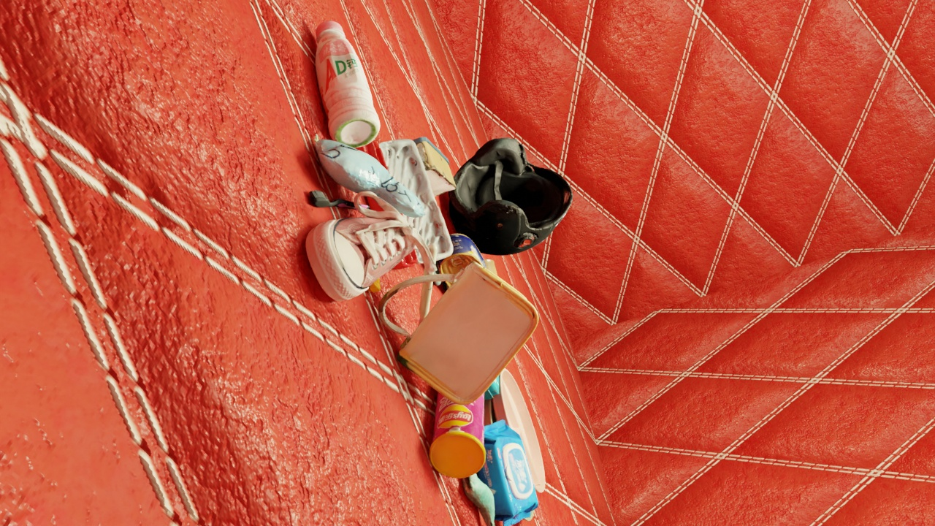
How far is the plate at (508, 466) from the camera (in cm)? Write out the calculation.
Edge pixels: (492, 422), (519, 522)
Actual span ≈ 18.6 cm
Span in pixels = sqrt((519 - 492)^2 + (522 - 422)^2) = 104 px
Focal length ≈ 670 px
Distance from the camera = focal length * actual span / span in pixels = 670 * 18.6 / 104 = 119.8 cm
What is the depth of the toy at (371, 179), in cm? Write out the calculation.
Edge pixels: (317, 154), (423, 203)
Actual span ≈ 14.6 cm
Span in pixels = sqrt((423 - 317)^2 + (203 - 154)^2) = 117 px
Distance from the camera = focal length * actual span / span in pixels = 670 * 14.6 / 117 = 83.6 cm
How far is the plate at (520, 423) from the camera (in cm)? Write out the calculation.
Edge pixels: (500, 375), (544, 490)
Actual span ≈ 22.7 cm
Span in pixels = sqrt((544 - 500)^2 + (490 - 375)^2) = 123 px
Distance from the camera = focal length * actual span / span in pixels = 670 * 22.7 / 123 = 123.7 cm
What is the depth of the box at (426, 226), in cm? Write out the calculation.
Edge pixels: (395, 139), (444, 258)
Actual span ≈ 19.5 cm
Span in pixels = sqrt((444 - 395)^2 + (258 - 139)^2) = 129 px
Distance from the camera = focal length * actual span / span in pixels = 670 * 19.5 / 129 = 101.3 cm
